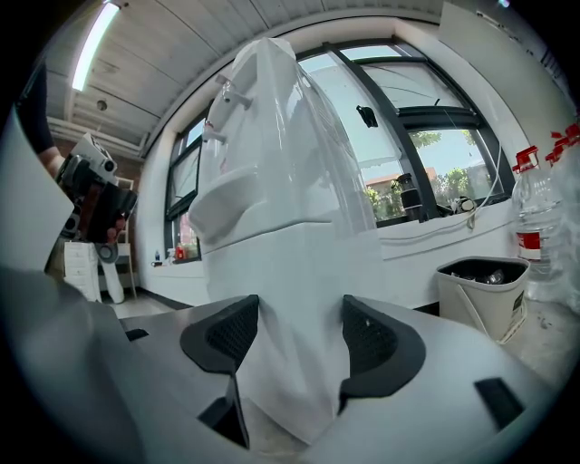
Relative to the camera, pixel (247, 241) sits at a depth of 10.7 centimeters.
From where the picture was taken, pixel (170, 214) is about 145.9 centimeters away.
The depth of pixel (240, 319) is 7.1 centimeters.
